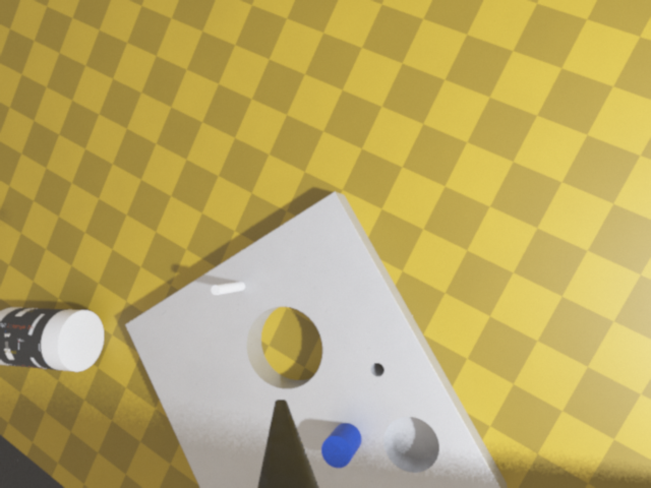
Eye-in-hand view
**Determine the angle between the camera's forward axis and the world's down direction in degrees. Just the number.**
18

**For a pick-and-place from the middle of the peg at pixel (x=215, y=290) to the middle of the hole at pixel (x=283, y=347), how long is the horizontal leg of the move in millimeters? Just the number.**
50

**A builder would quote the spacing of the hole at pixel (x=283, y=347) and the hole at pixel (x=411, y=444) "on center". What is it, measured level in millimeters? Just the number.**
97

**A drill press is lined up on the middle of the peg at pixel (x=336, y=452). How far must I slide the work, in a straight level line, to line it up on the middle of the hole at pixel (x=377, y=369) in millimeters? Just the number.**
47

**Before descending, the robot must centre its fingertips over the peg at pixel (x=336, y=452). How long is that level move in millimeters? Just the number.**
84

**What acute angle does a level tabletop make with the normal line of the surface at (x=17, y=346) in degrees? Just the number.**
84

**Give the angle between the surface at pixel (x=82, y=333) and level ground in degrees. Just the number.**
90

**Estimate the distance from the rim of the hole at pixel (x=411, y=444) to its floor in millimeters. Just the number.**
20

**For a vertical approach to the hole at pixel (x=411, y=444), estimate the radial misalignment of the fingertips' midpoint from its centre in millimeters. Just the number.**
90

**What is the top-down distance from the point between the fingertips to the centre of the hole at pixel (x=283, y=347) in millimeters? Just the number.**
57

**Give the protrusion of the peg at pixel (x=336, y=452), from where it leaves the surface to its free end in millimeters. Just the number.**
23

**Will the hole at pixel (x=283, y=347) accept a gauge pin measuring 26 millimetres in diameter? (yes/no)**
Yes.

